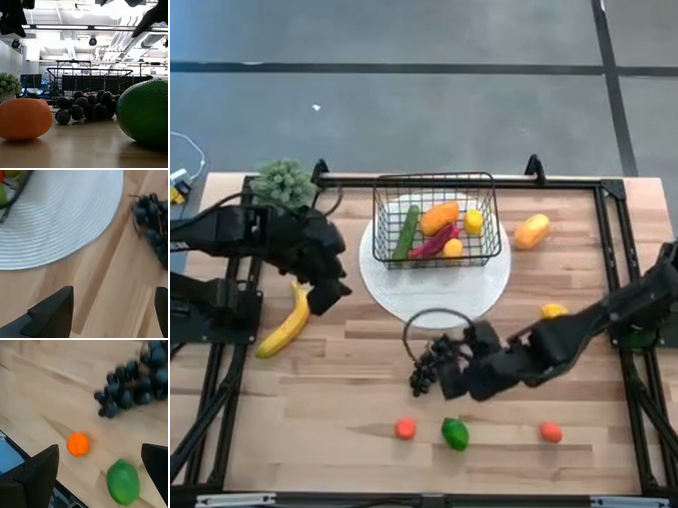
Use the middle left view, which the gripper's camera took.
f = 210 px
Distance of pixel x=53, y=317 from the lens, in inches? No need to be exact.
3
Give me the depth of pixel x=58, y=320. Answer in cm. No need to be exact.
8
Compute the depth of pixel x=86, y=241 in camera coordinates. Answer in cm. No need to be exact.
33
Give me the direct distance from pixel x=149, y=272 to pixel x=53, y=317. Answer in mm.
305
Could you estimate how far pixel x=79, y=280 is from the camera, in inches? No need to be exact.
12
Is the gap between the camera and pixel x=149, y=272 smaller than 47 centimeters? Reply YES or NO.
YES
